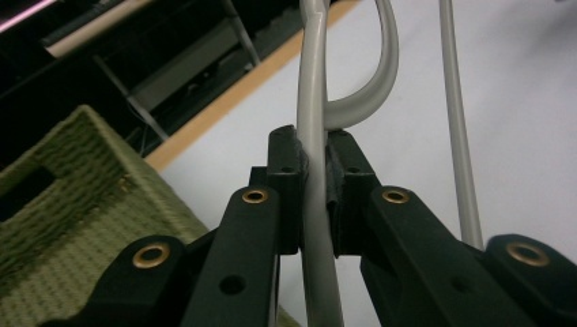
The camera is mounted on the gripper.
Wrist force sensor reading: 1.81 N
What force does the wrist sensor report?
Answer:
The wrist sensor reports 1.81 N.
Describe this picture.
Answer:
A black gripper is closed around a pale grey rod above a white surface, with a green woven basket at the left and a dark background behind.
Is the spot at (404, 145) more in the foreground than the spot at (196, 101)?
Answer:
Yep
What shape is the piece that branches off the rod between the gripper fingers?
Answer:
It is curved like a hook.
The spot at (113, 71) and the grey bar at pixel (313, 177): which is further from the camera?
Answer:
The spot at (113, 71)
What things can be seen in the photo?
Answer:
There is a woven green basket, some pale grey rods, a white surface with a wooden edge, and black gripper fingers.
